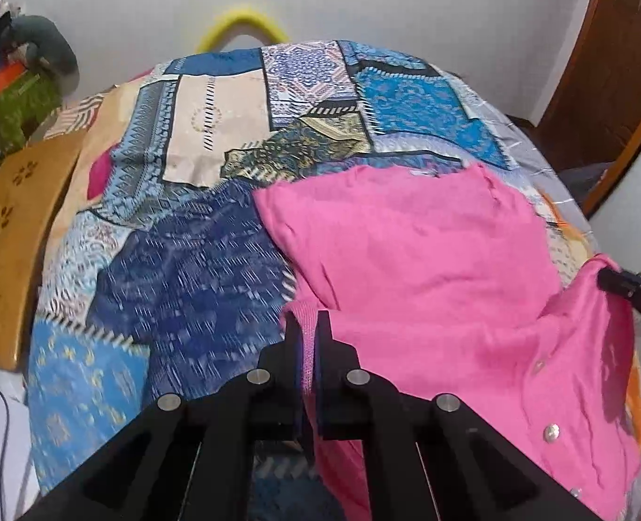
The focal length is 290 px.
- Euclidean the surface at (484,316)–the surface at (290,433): 19.1 cm.
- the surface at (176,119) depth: 40.1 cm.
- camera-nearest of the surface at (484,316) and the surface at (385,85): The surface at (484,316).
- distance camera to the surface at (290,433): 6.7 cm.
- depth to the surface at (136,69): 93.0 cm.
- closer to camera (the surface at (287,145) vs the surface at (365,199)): The surface at (365,199).
